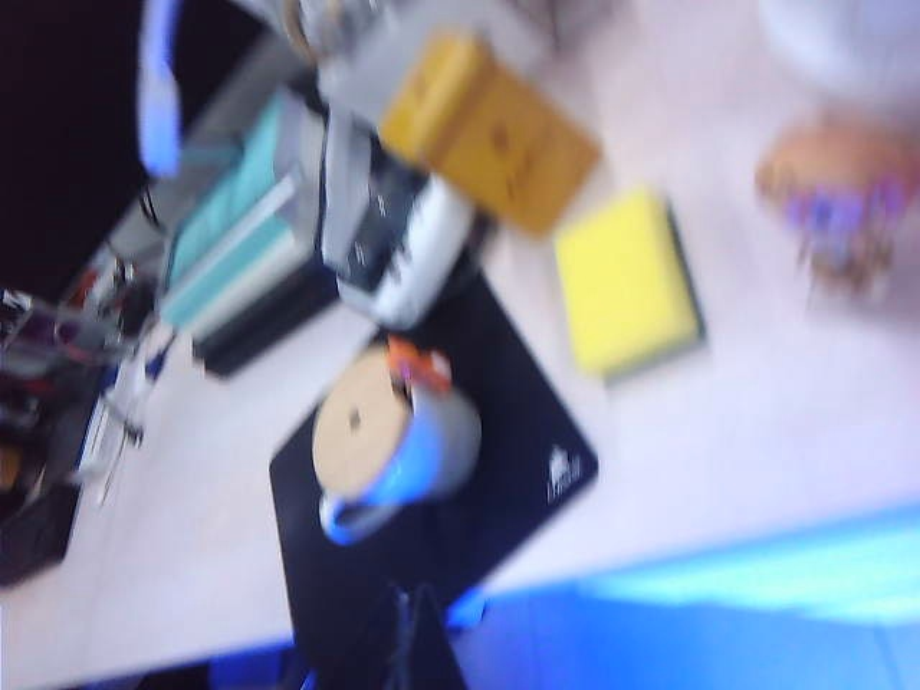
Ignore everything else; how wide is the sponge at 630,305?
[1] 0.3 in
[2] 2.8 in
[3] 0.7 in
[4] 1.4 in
[2]
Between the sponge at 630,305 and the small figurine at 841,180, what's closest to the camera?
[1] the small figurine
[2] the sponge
[1]
